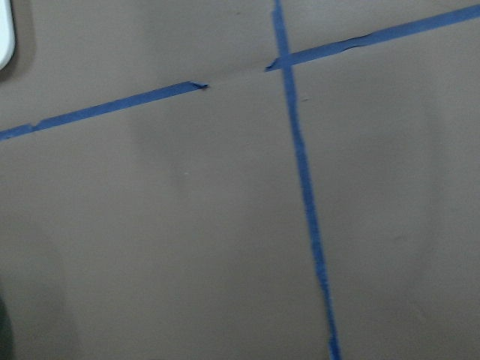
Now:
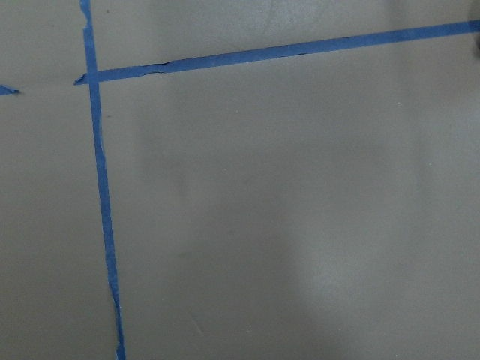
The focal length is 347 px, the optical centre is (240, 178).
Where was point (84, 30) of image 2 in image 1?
[272, 13]
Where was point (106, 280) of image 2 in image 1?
[313, 270]
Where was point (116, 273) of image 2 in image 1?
[324, 262]
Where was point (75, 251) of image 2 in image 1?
[277, 242]
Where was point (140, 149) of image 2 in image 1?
[343, 130]
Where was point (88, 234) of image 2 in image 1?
[290, 224]
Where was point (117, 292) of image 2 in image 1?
[326, 282]
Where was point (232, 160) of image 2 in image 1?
[452, 132]
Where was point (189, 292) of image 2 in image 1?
[409, 278]
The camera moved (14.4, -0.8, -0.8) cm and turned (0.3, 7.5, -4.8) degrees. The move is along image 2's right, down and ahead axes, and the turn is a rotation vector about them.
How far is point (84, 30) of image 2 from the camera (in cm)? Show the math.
Match in image 1: (272, 13)
Lens distortion: small
With the camera's turn undone = (272, 13) rotated by (-0.3, -7.5, 4.8) degrees = (240, 18)
Disparity in x = 240 - 84 = 156 px
Pixels from centre = 240 - 240 = 0 px
Depth = (focal length * move right - pixels from centre * move ahead) / disparity = (347 * 14.4 - 0 * (-0.8)) / 156 = (4996.8 - 0) / 156 = 4996.8 / 156 = 32.0 cm
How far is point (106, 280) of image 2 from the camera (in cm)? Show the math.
Match in image 1: (313, 270)
Lens distortion: small
With the camera's turn undone = (313, 270) rotated by (-0.3, -7.5, 4.8) degrees = (259, 274)
Disparity in x = 259 - 106 = 153 px
Pixels from centre = 259 - 240 = 19 px
Depth = (focal length * move right - pixels from centre * move ahead) / disparity = (347 * 14.4 - 19 * (-0.8)) / 153 = (4996.8 - (-15.2)) / 153 = 5012 / 153 = 32.8 cm
